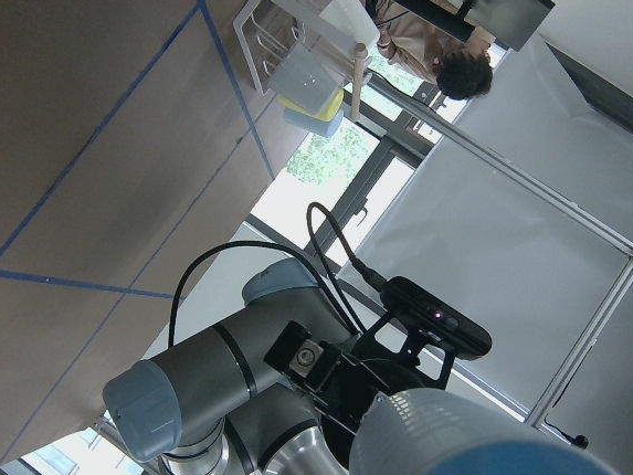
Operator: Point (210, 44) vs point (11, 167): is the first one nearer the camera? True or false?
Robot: false
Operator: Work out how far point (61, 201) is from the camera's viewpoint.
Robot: 61.4 centimeters
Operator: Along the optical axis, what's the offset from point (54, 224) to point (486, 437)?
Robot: -49.5 centimeters
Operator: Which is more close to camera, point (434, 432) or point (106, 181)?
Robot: point (434, 432)
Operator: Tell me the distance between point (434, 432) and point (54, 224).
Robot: 60.3 centimeters
